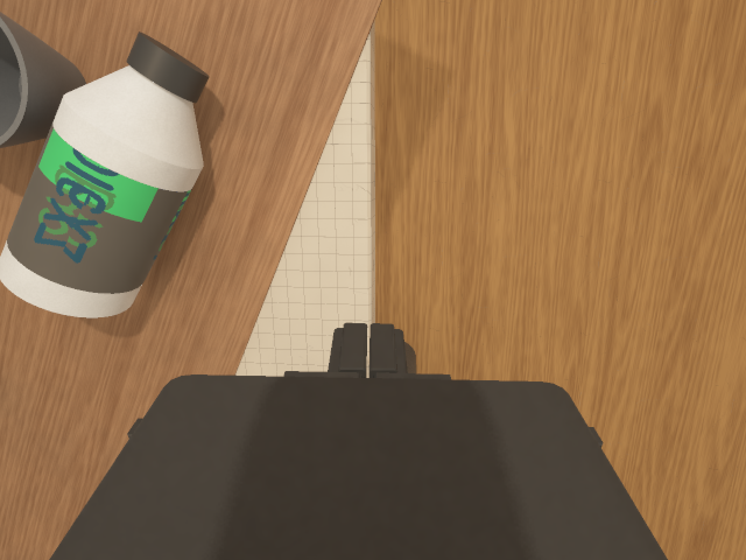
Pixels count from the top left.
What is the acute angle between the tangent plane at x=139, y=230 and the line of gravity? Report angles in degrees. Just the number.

28

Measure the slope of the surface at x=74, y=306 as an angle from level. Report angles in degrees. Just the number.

41

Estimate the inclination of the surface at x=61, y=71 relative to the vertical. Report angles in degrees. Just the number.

15

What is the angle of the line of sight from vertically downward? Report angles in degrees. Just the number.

16

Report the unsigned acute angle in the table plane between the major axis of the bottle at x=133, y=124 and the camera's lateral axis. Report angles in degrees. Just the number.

56

